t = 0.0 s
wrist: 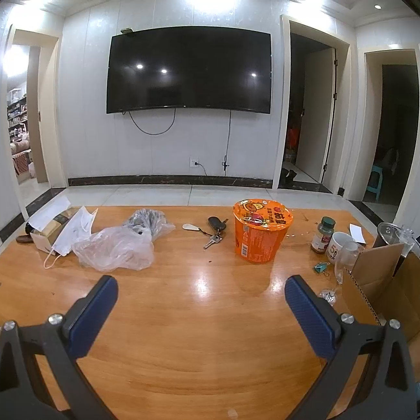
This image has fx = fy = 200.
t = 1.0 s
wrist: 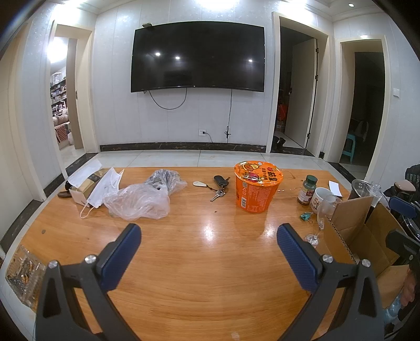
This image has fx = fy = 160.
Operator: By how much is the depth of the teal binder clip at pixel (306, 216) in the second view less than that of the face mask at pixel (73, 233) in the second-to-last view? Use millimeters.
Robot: 64 millimetres
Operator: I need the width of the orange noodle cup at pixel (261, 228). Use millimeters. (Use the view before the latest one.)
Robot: about 116 millimetres
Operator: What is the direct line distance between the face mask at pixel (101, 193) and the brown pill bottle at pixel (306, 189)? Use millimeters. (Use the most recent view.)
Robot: about 670 millimetres
